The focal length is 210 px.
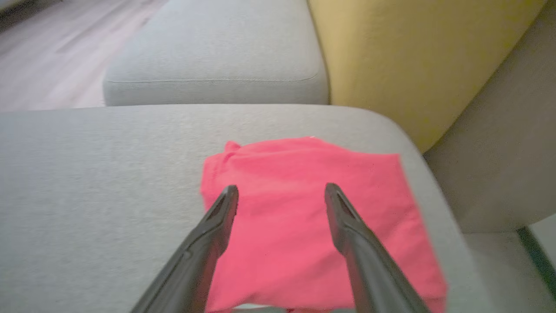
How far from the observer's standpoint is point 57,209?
0.762 feet

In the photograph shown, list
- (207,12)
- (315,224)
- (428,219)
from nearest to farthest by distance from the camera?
(315,224) < (428,219) < (207,12)

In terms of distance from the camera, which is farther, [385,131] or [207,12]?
[207,12]

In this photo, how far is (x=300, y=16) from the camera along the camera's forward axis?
69.9 centimetres

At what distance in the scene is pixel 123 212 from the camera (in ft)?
0.76

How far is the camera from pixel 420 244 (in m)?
0.20

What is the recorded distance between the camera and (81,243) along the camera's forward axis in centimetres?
21.0

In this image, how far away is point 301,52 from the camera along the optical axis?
0.54 meters

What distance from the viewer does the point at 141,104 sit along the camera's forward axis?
48.7 centimetres

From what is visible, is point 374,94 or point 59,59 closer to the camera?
point 374,94

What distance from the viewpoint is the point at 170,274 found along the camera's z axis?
6.2 centimetres

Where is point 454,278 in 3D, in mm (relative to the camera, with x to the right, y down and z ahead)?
(182, 108, 213)

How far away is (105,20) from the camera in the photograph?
1759 mm

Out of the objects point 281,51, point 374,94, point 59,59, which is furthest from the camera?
point 59,59

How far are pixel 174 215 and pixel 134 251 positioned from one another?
49mm

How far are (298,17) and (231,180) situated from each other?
710 millimetres

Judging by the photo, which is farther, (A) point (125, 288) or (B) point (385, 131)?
(B) point (385, 131)

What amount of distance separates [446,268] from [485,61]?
1.299ft

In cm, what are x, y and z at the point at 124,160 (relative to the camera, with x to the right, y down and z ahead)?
(-20.5, -1.7, 28.0)

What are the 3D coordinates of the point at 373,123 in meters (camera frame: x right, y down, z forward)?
(0.167, -0.088, 0.373)

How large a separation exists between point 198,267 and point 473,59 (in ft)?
1.76

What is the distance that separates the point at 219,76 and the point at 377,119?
1.142 feet

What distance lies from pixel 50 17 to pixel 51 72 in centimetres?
141.8
